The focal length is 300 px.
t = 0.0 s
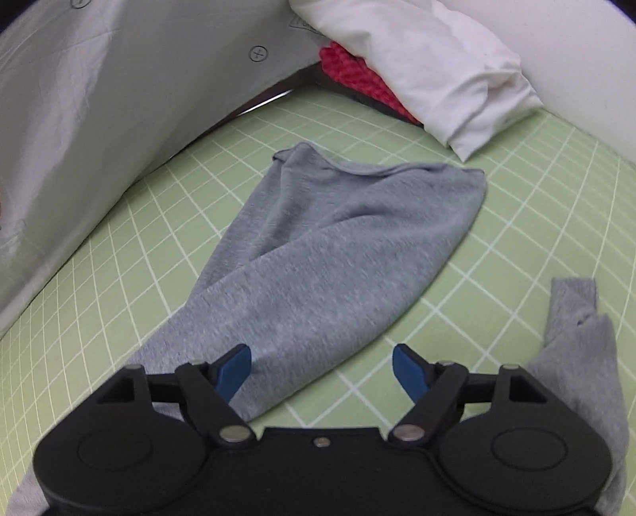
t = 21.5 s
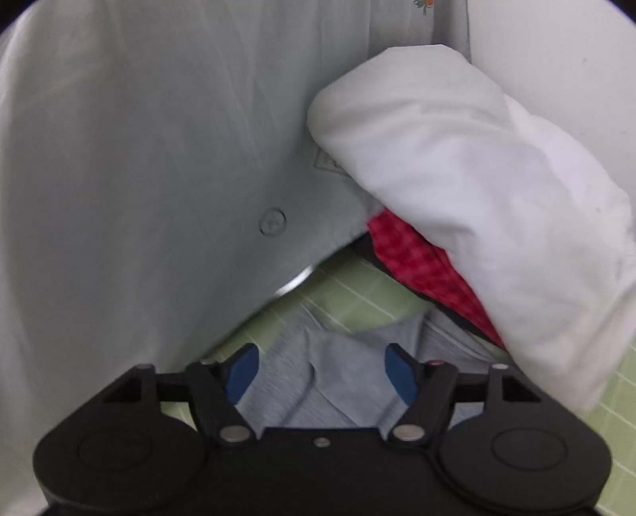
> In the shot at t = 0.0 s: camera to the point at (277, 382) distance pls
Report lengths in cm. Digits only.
17.0
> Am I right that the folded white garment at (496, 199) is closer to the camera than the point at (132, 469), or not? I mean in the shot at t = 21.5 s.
No.
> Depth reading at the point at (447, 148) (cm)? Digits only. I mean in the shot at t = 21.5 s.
19.3
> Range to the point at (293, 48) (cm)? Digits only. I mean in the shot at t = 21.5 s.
17.8
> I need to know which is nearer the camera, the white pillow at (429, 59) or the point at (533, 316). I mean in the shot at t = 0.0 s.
point at (533, 316)
